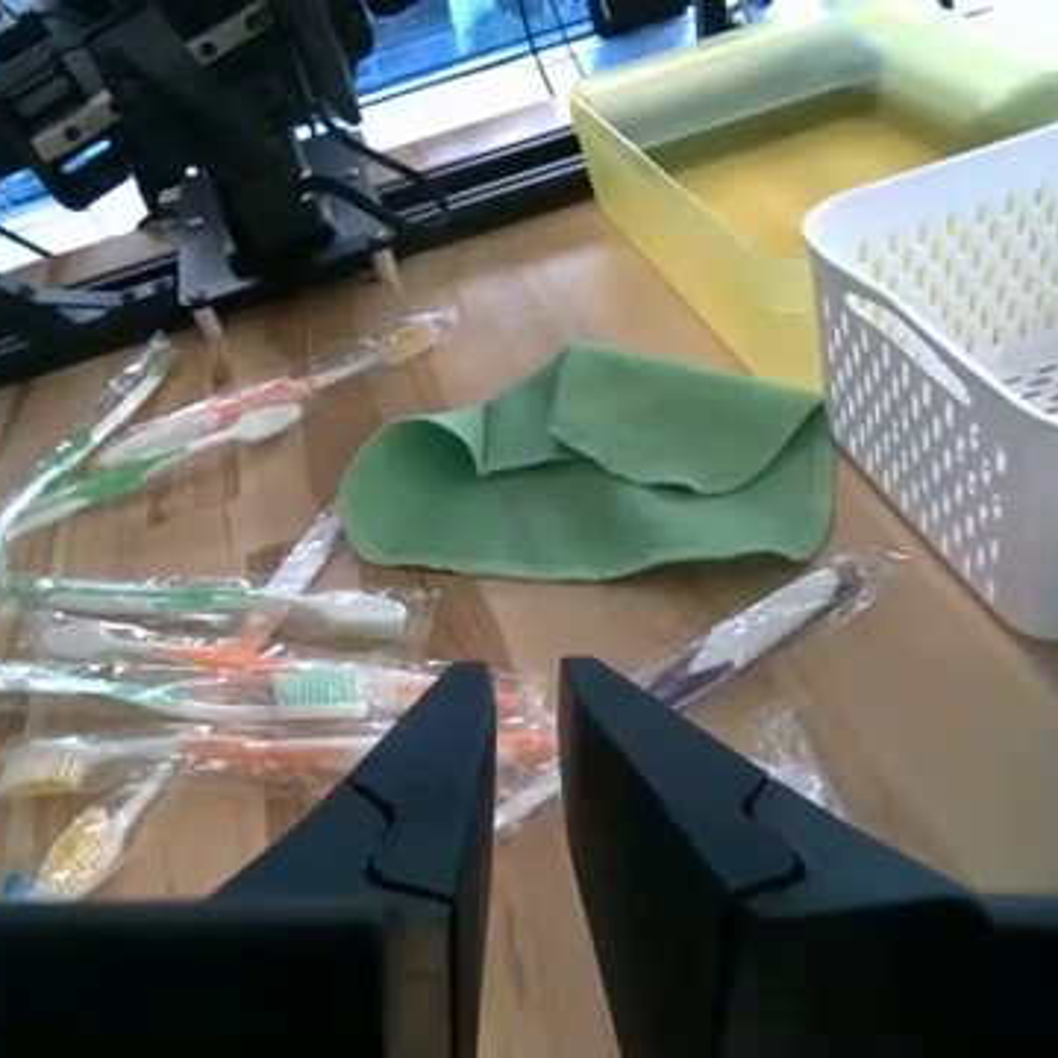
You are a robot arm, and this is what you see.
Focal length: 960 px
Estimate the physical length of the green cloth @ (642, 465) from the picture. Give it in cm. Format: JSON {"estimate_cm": 17.4}
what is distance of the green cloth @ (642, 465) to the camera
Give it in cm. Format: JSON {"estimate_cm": 35.4}
